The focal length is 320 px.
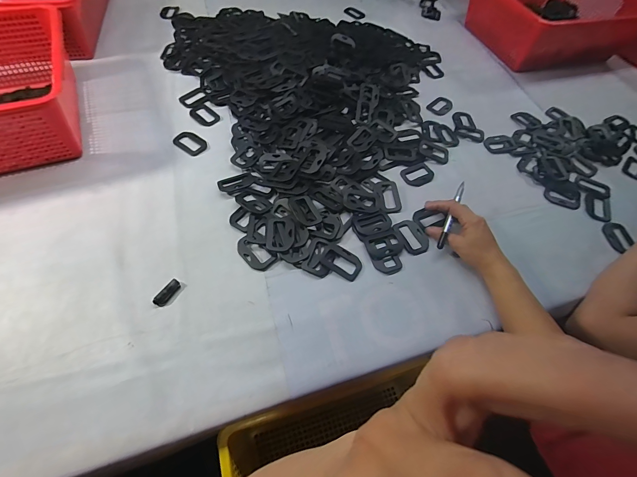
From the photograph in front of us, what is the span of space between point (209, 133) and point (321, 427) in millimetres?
548

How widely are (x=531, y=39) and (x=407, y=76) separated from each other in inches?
10.64

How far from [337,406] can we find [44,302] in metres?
0.438

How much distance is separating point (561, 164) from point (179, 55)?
843 mm

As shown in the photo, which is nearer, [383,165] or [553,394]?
[553,394]

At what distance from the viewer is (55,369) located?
38.0cm

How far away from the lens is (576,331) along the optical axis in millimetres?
465

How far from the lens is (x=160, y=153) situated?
58.8cm

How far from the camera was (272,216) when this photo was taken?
525mm

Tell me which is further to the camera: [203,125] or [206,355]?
[203,125]

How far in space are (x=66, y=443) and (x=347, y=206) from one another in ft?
1.491

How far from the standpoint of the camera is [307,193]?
55.0 centimetres

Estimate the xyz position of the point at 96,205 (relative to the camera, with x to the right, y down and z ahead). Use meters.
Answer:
(-0.351, -0.052, 0.512)

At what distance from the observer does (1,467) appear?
1.062 feet

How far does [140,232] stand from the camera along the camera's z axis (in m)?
0.495

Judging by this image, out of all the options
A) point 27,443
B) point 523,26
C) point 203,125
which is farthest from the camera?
point 523,26

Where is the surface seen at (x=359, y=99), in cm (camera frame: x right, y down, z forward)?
(8.4, -29.1, 67.6)

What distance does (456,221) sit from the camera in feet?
1.672

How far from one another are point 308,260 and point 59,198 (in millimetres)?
409

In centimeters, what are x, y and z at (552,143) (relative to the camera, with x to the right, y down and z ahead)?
(47.8, -19.4, 66.3)

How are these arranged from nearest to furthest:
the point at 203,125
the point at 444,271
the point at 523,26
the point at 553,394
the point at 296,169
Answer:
the point at 553,394, the point at 444,271, the point at 296,169, the point at 203,125, the point at 523,26

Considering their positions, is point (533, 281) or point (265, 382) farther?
point (533, 281)

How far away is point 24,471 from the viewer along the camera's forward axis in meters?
0.323
